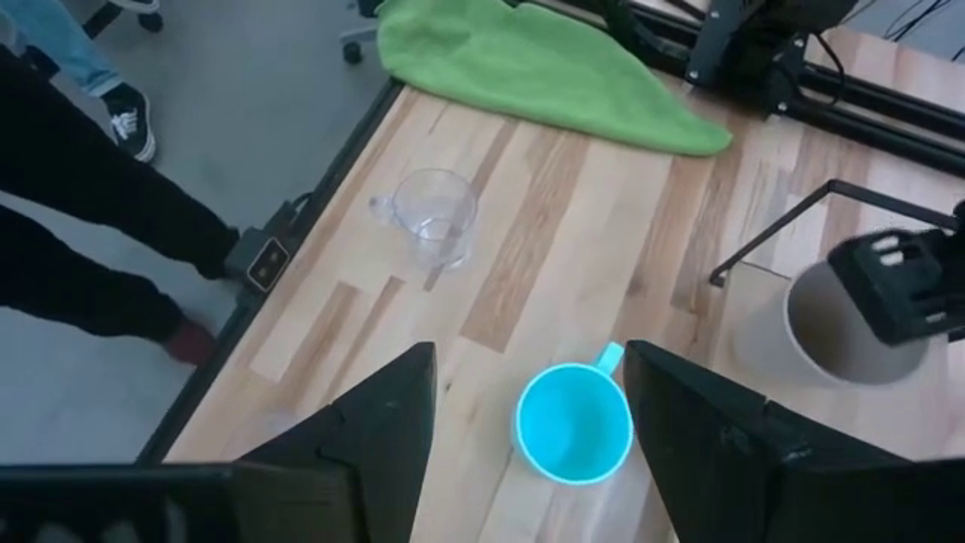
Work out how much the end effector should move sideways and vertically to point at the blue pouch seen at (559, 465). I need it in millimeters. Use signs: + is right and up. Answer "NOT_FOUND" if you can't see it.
NOT_FOUND
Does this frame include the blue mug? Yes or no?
yes
